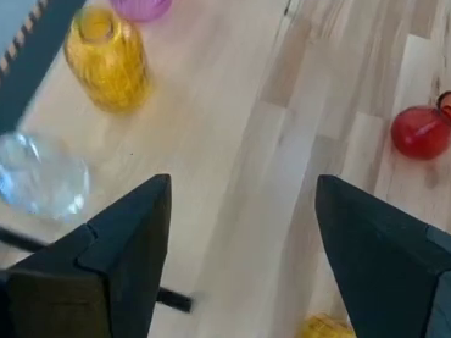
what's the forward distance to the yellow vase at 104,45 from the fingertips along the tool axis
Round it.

Still 19 centimetres.

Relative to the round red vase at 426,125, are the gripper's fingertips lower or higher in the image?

In the image, the gripper's fingertips appear lower than the round red vase at 426,125.

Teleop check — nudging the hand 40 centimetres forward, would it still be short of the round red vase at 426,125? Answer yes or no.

no

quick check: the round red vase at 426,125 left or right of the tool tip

I'd say right.

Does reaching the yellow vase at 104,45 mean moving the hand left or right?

From what I can see, left.

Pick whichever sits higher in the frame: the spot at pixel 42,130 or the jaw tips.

The spot at pixel 42,130 is higher in the frame.

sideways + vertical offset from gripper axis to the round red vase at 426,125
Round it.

It's 23 centimetres to the right and 10 centimetres down in the gripper's frame.

